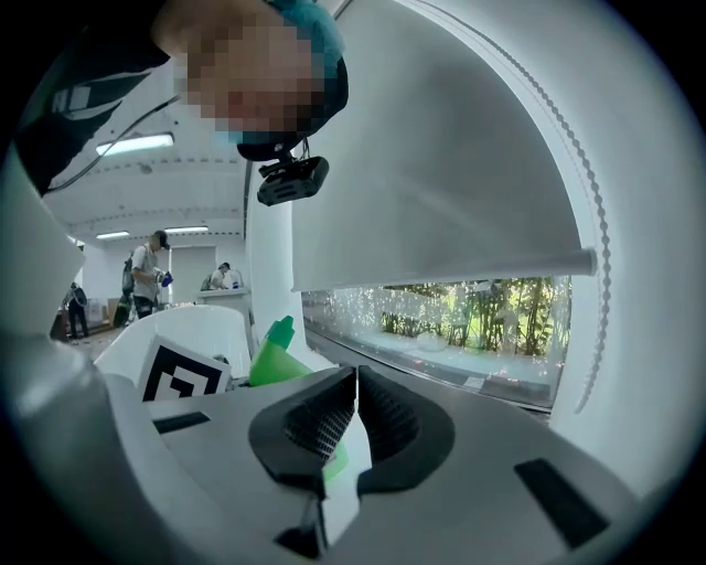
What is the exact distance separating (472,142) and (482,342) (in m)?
0.497

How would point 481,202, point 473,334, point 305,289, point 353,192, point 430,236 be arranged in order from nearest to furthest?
point 481,202, point 430,236, point 353,192, point 473,334, point 305,289

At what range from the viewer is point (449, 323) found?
535 millimetres

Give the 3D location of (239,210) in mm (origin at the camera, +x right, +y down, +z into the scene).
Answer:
(-2900, -1787, 3565)

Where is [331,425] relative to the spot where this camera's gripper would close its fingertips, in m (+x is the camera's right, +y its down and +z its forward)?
(-0.005, 0.026, -0.033)

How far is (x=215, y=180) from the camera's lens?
234.6 centimetres

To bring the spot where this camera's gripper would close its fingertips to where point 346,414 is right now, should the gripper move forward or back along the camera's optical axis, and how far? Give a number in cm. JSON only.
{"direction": "back", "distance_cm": 2.0}

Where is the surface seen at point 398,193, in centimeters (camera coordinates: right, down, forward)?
(6.2, -12.1, 21.3)

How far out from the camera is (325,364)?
61.3 centimetres

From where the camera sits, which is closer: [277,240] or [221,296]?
[277,240]

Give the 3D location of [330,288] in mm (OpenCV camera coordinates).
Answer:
(-58, 19, 401)

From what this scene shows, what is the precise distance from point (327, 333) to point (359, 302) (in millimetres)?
239

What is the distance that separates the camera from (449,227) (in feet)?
0.526

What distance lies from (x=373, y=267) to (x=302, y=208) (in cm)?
43.5

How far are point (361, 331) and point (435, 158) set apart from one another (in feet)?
2.613

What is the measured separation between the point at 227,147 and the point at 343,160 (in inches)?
116.43

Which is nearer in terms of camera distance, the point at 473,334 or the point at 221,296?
the point at 473,334

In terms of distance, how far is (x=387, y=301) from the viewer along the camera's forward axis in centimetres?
77.1

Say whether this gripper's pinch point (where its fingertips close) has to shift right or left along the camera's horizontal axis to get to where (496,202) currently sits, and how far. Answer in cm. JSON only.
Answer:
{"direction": "right", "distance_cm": 13.8}

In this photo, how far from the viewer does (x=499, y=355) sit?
1.143ft

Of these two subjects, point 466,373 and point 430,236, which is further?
point 466,373

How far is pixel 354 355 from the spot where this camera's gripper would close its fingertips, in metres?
0.515

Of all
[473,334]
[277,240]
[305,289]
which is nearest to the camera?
[473,334]

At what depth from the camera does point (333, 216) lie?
0.370 m

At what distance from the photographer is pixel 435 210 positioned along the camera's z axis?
0.565 ft

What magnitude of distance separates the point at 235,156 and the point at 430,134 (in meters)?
3.280

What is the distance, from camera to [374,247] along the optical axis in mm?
261
